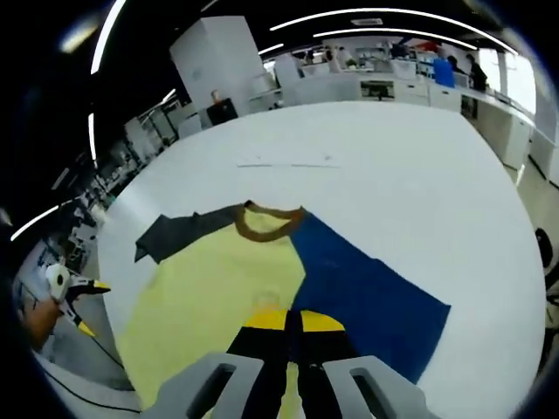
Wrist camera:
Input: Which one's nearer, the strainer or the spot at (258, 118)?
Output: not found
